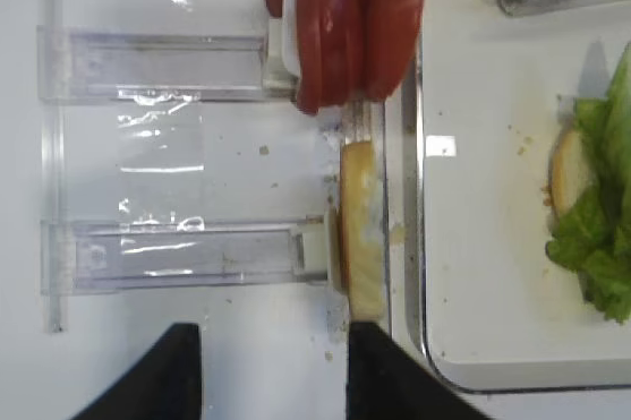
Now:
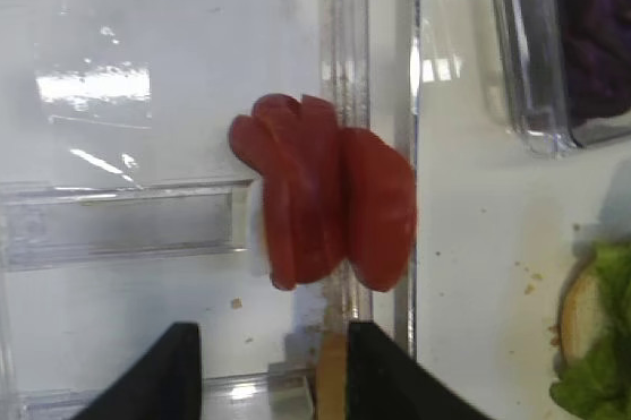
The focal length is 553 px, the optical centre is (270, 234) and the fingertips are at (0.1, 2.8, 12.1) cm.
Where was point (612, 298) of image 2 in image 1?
[593, 145]
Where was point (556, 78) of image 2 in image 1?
out of view
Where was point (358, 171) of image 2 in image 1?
out of view
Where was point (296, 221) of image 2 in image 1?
[324, 5]
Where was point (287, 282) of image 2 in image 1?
[311, 101]
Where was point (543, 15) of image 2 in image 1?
out of view
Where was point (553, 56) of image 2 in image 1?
out of view
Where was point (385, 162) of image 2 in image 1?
out of view
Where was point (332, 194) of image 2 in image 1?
out of view
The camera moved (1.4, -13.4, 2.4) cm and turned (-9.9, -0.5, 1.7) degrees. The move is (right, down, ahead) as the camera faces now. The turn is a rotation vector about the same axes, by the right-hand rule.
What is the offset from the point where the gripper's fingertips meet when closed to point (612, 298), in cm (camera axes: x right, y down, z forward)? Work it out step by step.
Match in image 1: (593, 145)
Lens distortion: small
With the camera's turn undone = (593, 145) rotated by (9.9, 0.5, -1.7) degrees = (610, 32)
Disparity in y = 32 - 298 = -266 px
Pixels from centre = 32 - 234 = -202 px
Depth = (focal length · move down - pixels from centre · move ahead) / disparity = (553 · (-13.4) - (-202) · 2.4) / (-266) = (-7410.2 - (-484.8)) / (-266) = -6925.4 / (-266) = 26.0 cm
Right of the camera ≈ 15.9 cm
Down from the camera ≈ 3.0 cm
Offset = (right, down, depth) - fingertips = (15.9, 3.0, 26.0) - (0.1, 2.8, 12.1) = (15.8, 0.2, 13.9) cm
Between the fingers? no
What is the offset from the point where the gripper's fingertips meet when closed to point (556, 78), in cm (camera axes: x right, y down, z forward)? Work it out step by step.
Match in image 1: out of view, so can't triangulate
Depth by eye ≈ 21.9 cm
Right of the camera = (x - centre x) · depth / focal length = (556 - 270) · 21.9 / 553 = 11.3 cm
Down from the camera = (y - centre y) · depth / focal length = (78 - 234) · 21.9 / 553 = -6.2 cm
Offset = (right, down, depth) - fingertips = (11.3, -6.2, 21.9) - (0.1, 2.8, 12.1) = (11.2, -9.0, 9.8) cm
Between the fingers? no
